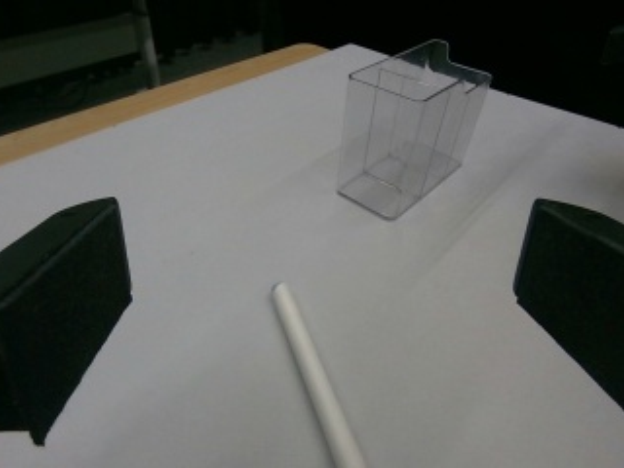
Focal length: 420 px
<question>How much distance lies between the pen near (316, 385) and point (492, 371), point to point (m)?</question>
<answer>0.101</answer>
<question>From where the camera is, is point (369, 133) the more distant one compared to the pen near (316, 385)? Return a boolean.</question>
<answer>true</answer>
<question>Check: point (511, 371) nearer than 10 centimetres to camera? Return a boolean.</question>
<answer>false</answer>
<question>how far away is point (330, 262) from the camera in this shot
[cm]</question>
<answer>30.3</answer>
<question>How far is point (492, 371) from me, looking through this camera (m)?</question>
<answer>0.242</answer>
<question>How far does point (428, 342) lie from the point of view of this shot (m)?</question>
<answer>0.255</answer>
